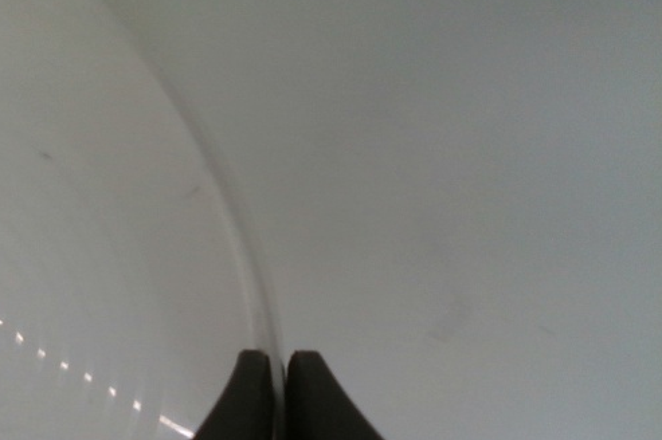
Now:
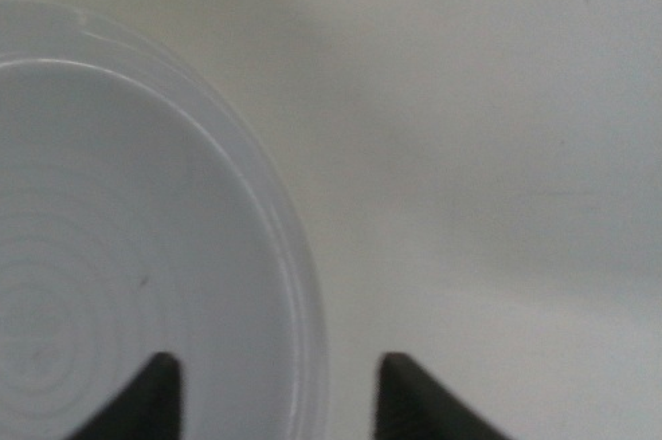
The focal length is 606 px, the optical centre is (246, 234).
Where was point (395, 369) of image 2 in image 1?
on the gripper
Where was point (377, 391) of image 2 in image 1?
on the gripper
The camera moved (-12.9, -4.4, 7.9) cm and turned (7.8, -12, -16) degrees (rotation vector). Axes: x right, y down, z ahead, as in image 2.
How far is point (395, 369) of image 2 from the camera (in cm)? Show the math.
Same point in image 1: it moves with the camera, so can't triangulate
Depth ≈ 10.7 cm
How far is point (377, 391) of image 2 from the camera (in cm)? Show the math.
Same point in image 1: it moves with the camera, so can't triangulate
Depth ≈ 11.6 cm
